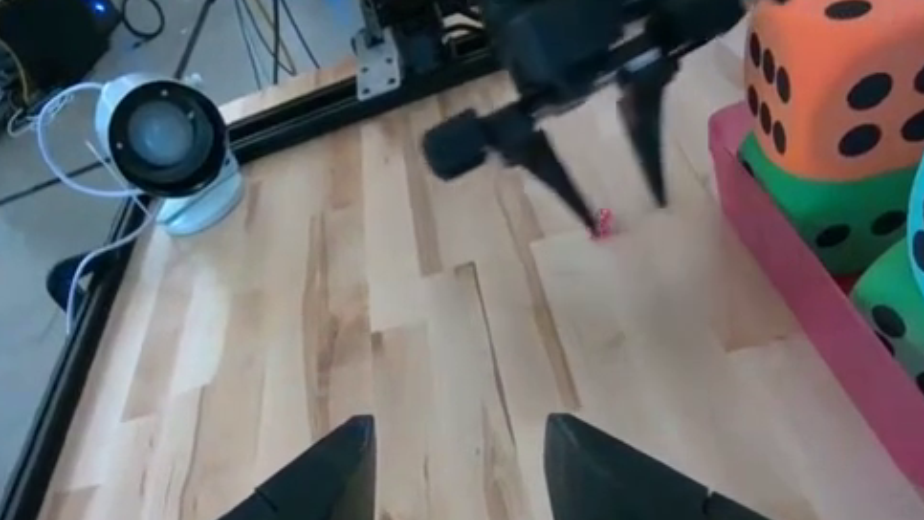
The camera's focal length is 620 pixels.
Prompt: Would a 0.3 m forward shift leave the gripper's fingertips short of the orange-red die?
Response: No.

Prompt: To line up with the orange-red die, should the gripper slide right or left?
Response: Right.

Prompt: To increase the distance from the orange-red die, which vertical direction in the image should the gripper take?
Response: Down.

